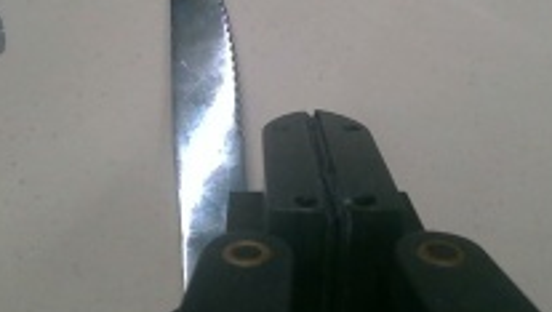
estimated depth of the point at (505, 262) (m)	0.13
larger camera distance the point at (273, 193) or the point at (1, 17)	point at (1, 17)
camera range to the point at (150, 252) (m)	0.12
